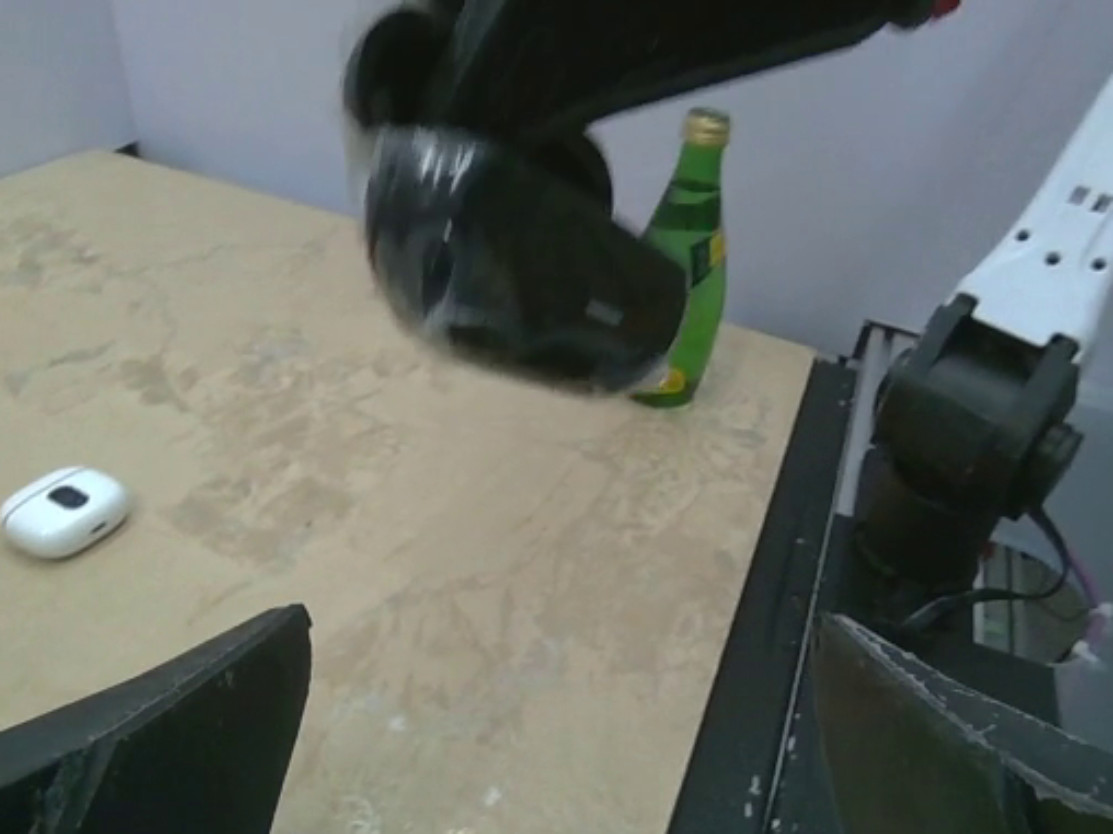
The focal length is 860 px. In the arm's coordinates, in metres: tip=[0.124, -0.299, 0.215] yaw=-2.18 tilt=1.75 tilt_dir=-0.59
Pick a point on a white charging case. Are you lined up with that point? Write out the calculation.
White charging case: pixel (64, 513)
Spot straight below the gripper: below the picture
Gap right in the picture ≈ -0.233 m
Gap up in the picture ≈ 0.215 m
Picture right, in the arm's axes = (cos(yaw), sin(yaw)) = (cos(-2.18), sin(-2.18)) = (-0.572, -0.820)
Picture up, in the arm's axes = (-sin(yaw), cos(yaw)) = (0.820, -0.572)
Move = gap right × picture right + gap up × picture up = -0.233 × (-0.572, -0.820) + 0.215 × (0.820, -0.572) = (0.310, 0.068) m
Target = tip + move = (0.124, -0.299) + (0.310, 0.068) = (0.434, -0.231) m
Length of the move = √(0.310² + 0.068²) = 0.317 m
Lined up (within 0.02 m)? 0.317 ≥ 0.02, so no
